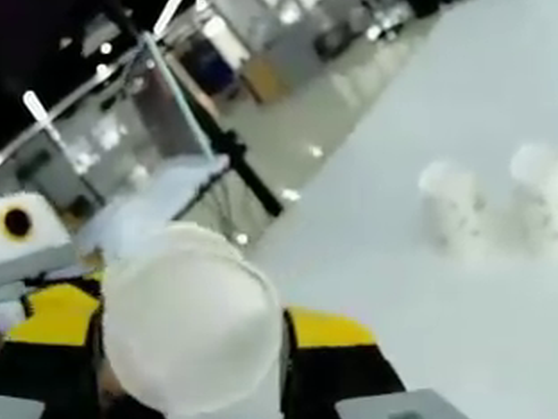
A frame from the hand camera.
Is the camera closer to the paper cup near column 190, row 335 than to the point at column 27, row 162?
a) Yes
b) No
a
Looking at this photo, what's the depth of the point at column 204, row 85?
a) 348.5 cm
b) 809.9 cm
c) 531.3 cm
c
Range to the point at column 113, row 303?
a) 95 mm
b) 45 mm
a
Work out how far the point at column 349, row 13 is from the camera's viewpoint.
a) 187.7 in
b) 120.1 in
a
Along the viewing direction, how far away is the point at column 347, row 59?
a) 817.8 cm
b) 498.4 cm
b
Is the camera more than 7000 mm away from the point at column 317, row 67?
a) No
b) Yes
a
